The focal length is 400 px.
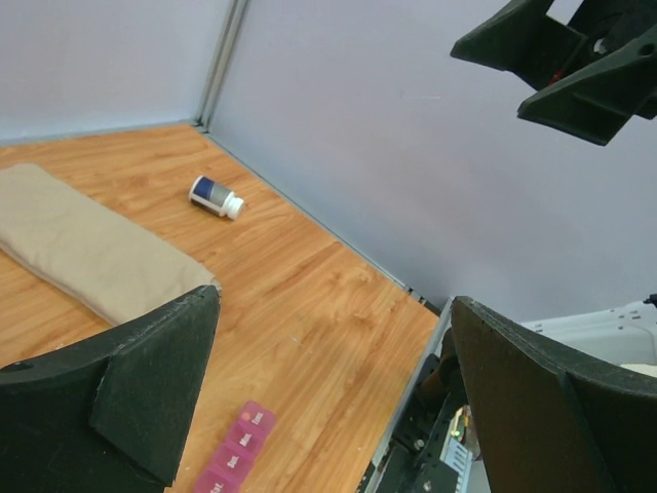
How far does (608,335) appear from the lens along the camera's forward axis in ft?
1.50

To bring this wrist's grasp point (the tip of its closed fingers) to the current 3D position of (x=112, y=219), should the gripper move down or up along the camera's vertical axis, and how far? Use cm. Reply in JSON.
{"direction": "up", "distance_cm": 6.2}

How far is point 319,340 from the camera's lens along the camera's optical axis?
610mm

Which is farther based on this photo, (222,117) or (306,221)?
(222,117)

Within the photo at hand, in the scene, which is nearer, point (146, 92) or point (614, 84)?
point (614, 84)

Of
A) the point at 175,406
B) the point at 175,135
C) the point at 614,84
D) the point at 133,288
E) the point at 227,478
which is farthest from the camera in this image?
the point at 175,135

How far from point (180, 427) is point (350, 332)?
548mm

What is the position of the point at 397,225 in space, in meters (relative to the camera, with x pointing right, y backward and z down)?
(0.137, -0.878, -0.054)

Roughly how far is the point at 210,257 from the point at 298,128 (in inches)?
15.93

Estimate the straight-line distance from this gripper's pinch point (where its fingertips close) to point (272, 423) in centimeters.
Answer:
35.9

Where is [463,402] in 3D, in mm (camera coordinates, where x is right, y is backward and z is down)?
(183, -568, 216)

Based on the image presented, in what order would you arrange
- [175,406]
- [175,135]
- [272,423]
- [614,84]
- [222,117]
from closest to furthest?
[175,406], [614,84], [272,423], [175,135], [222,117]

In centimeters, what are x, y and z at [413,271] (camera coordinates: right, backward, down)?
(17.5, -90.1, 4.8)

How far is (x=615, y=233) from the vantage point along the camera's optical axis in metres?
0.70

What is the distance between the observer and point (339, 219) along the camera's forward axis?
3.066 ft

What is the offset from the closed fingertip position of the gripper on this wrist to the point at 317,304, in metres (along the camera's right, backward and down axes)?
(-0.028, -0.519, 0.072)

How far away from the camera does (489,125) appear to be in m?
0.73

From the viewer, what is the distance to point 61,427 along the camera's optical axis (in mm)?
66

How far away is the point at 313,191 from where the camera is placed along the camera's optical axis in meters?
0.94

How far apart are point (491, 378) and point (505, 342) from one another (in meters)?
0.01

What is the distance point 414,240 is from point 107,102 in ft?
2.19

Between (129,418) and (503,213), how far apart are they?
31.04 inches

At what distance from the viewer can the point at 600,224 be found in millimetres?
709

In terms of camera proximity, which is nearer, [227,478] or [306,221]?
[227,478]

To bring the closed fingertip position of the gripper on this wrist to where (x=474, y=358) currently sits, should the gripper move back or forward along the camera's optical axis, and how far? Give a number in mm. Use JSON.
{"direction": "back", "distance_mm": 28}

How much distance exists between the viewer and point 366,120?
32.55 inches

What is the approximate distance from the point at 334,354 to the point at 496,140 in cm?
48.5
